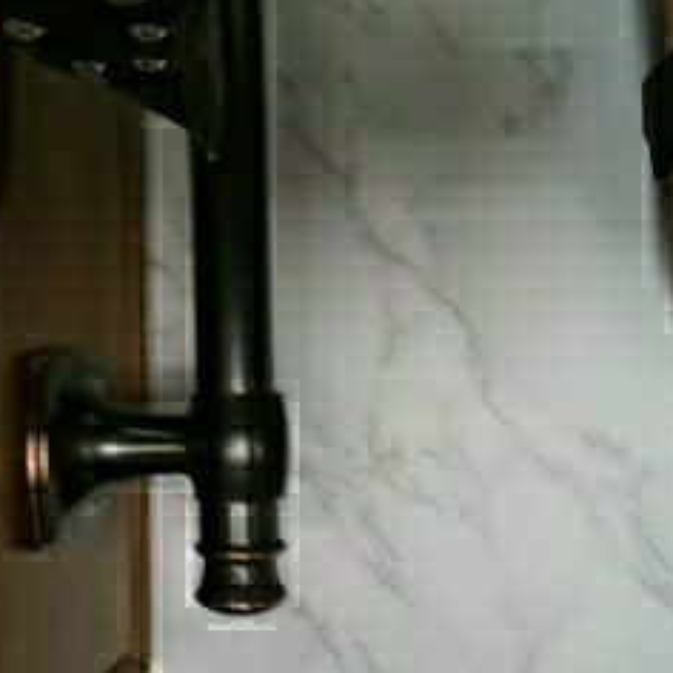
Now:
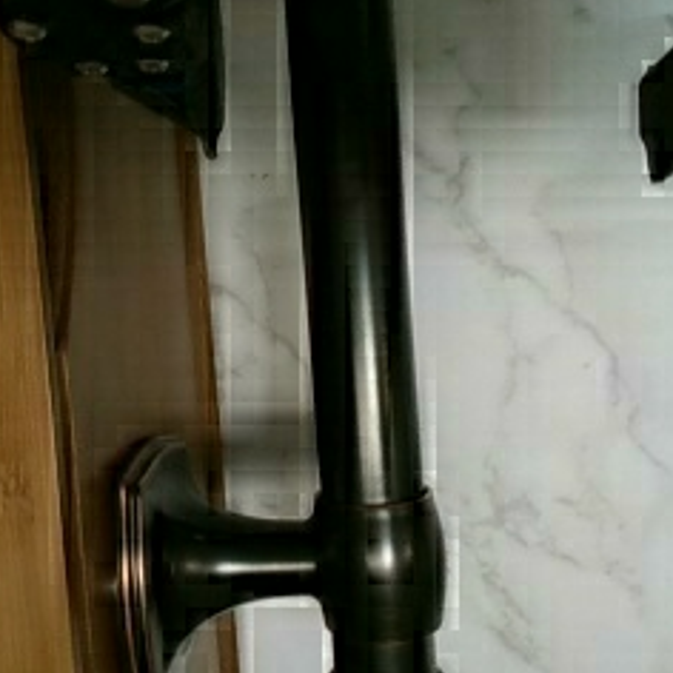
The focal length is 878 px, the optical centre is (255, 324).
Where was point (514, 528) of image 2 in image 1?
[387, 475]
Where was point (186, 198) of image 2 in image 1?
[127, 183]
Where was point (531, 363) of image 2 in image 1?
[405, 335]
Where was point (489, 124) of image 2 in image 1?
[377, 137]
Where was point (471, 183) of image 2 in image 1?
[360, 183]
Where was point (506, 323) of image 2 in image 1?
[386, 301]
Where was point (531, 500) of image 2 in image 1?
[402, 451]
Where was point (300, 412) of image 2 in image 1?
hidden
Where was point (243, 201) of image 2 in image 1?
[177, 192]
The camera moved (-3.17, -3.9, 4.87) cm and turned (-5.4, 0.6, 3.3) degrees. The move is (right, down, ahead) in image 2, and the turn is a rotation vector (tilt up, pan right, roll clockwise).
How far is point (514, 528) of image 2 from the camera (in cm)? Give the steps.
In image 1: (387, 475)
Lens distortion: small
Corrected for the turn = (387, 475) rotated by (5.4, -0.6, -3.3) degrees = (382, 383)
Parallax in y = 383 − 528 = -145 px
Pixels from centre = 383 − 324 = 59 px
Depth = (focal length × move down − pixels from centre × move ahead) ÷ parallax = (878 × (-3.9) − 59 × 4.87) ÷ (-145) = (-3424.2 − 287.33) ÷ (-145) = -3711.53 ÷ (-145) = 25.6 cm
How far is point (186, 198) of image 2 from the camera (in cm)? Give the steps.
In image 1: (127, 183)
Lens distortion: small
Corrected for the turn = (127, 183) rotated by (5.4, -0.6, -3.3) degrees = (105, 104)
Parallax in y = 104 − 198 = -94 px
Pixels from centre = 104 − 324 = -220 px
Depth = (focal length × move down − pixels from centre × move ahead) ÷ parallax = (878 × (-3.9) − (-220) × 4.87) ÷ (-94) = (-3424.2 − (-1071.4)) ÷ (-94) = -2352.8 ÷ (-94) = 25.0 cm
